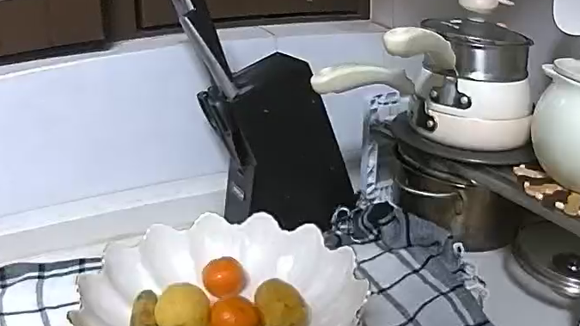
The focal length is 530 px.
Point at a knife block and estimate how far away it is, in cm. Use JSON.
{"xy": [278, 141], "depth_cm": 62.0}
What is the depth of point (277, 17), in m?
0.741
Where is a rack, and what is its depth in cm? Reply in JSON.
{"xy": [558, 212], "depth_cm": 49.0}
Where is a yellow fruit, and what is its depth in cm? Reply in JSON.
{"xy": [181, 309], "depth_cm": 49.3}
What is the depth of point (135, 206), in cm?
70.3
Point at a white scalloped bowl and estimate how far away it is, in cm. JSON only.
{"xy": [278, 244], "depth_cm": 59.4}
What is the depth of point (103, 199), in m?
0.695
